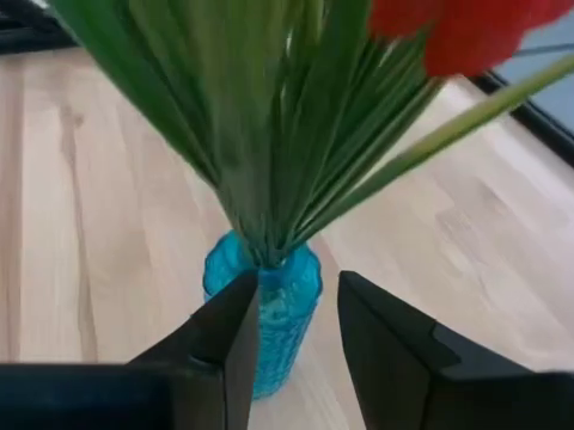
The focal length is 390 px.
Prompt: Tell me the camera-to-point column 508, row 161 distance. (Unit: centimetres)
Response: Somewhere near 42.2 cm.

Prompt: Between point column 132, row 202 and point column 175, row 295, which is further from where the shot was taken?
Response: Point column 132, row 202 is the more distant one.

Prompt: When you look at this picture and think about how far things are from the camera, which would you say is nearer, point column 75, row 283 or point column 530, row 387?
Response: Point column 530, row 387 is closest.

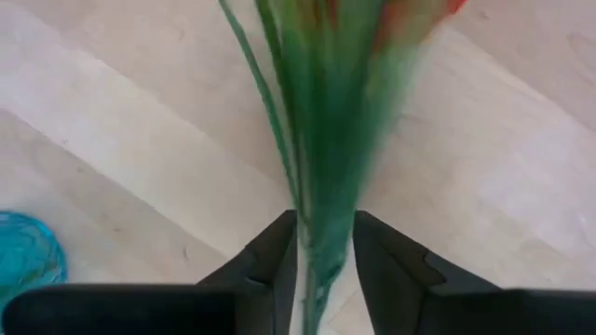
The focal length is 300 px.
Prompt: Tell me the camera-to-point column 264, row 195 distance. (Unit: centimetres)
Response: Somewhere near 13.6 cm.

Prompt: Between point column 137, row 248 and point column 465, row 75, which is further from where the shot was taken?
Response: Point column 137, row 248 is the more distant one.

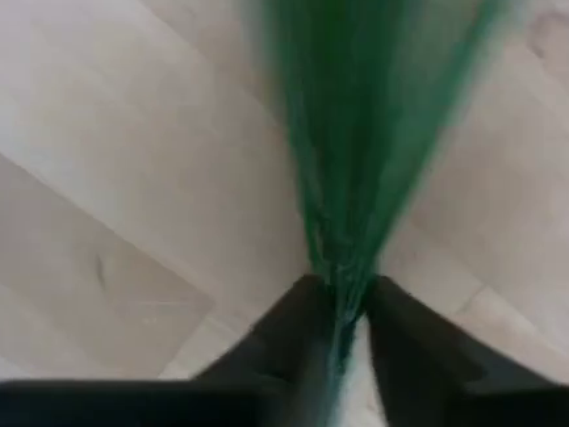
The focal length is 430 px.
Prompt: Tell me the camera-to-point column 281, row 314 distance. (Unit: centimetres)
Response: Somewhere near 7.8 cm.

